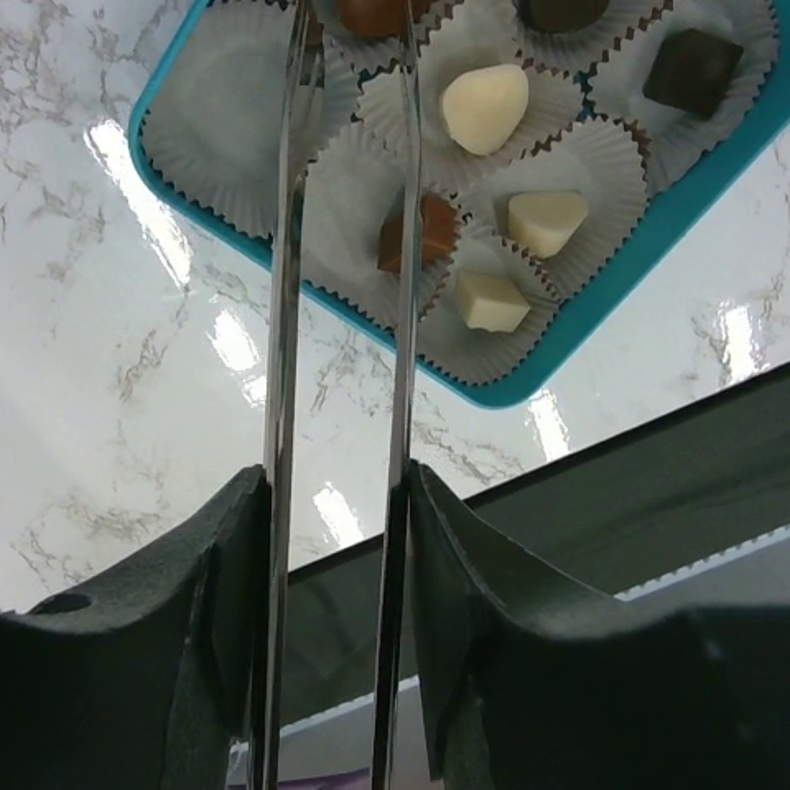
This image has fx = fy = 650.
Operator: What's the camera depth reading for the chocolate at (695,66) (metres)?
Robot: The camera's distance to the chocolate at (695,66) comes out to 0.248 meters.
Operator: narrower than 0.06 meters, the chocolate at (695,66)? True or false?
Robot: true
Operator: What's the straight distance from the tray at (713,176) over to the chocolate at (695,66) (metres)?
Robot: The tray at (713,176) and the chocolate at (695,66) are 0.045 meters apart.
